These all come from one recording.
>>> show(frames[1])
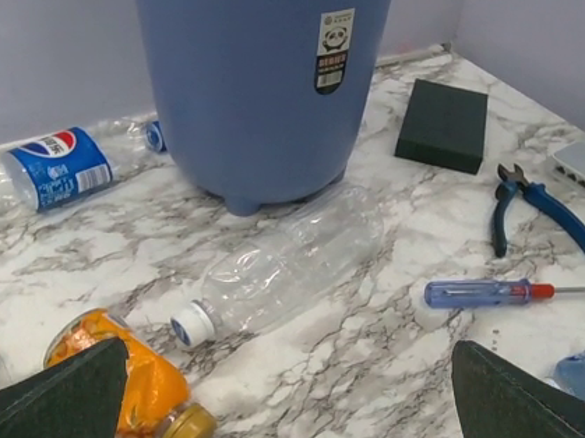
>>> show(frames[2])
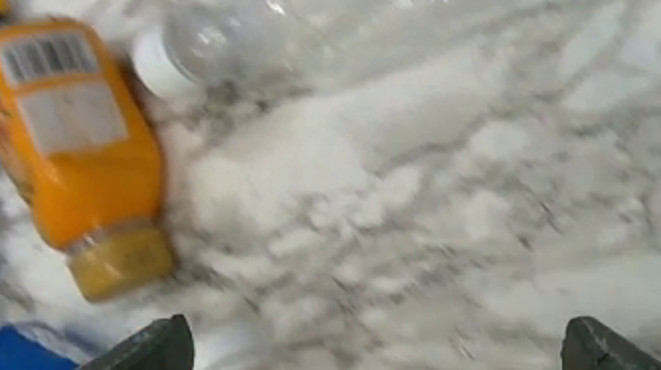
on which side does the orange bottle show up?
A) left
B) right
A
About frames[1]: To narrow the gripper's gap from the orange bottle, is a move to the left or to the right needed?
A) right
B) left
B
